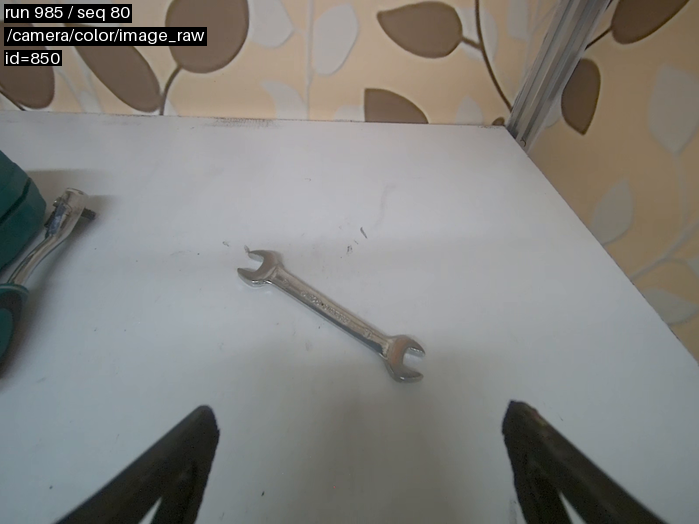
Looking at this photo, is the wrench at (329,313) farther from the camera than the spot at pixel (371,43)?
no
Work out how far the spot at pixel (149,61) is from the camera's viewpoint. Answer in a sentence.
Relative to the camera, the spot at pixel (149,61) sits at a depth of 34.8 cm.
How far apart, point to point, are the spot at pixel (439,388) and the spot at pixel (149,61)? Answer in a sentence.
The estimated distance from the spot at pixel (149,61) to the spot at pixel (439,388) is 44.8 cm.
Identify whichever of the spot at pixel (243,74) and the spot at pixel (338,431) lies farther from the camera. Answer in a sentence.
Depth comparison of the spot at pixel (243,74) and the spot at pixel (338,431): the farther is the spot at pixel (243,74).
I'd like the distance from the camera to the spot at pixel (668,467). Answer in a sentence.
From the viewpoint of this photo, the spot at pixel (668,467) is 16.2 cm away.
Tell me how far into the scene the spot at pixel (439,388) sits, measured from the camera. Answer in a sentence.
The distance from the camera to the spot at pixel (439,388) is 17.9 cm.
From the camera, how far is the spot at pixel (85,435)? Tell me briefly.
The depth of the spot at pixel (85,435) is 15.3 cm.
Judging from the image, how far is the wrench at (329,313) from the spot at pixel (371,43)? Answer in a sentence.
The actual distance between the wrench at (329,313) and the spot at pixel (371,43) is close to 31.8 cm.
